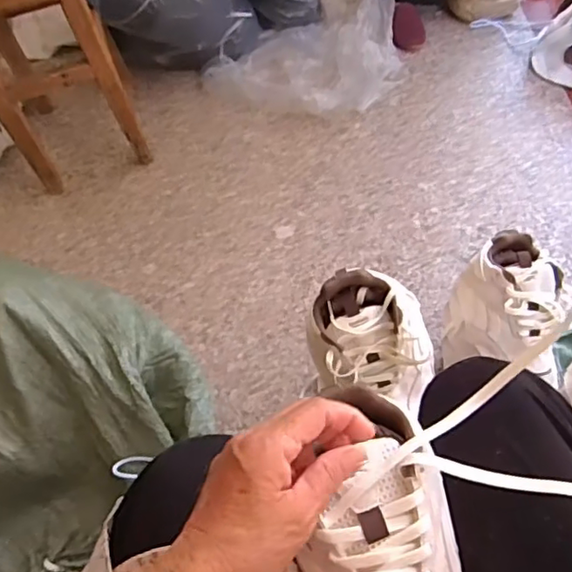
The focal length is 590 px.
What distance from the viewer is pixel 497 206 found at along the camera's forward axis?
1086mm

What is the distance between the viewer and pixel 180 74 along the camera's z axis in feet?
4.754

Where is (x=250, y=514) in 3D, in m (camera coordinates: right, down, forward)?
(-0.017, 0.116, 0.305)

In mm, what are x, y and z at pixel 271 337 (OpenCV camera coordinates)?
(-21, 85, 977)

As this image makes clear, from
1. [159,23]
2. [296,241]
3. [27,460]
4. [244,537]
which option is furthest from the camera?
[159,23]

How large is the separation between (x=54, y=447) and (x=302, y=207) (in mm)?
595

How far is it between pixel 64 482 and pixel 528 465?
653 mm

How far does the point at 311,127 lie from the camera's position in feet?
4.237

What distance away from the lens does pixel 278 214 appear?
3.744ft

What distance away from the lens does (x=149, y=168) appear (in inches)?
49.52

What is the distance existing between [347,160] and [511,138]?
0.350 meters

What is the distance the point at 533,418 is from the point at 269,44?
119.6 centimetres

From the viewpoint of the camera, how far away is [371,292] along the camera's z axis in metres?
0.696

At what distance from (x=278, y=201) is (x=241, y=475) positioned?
35.05 inches

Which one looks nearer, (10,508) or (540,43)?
(10,508)

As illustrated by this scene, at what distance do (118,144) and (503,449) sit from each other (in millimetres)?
1114

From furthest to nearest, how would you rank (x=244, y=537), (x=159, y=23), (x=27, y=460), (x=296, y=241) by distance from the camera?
(x=159, y=23) → (x=296, y=241) → (x=27, y=460) → (x=244, y=537)

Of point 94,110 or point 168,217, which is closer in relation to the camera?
point 168,217

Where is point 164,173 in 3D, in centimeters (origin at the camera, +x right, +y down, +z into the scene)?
(-24.6, -23.1, 124.2)

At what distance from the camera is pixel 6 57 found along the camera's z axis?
126.3 centimetres

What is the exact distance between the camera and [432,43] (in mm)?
1418

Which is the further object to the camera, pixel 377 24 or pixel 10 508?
pixel 377 24

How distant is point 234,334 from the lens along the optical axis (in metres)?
0.993
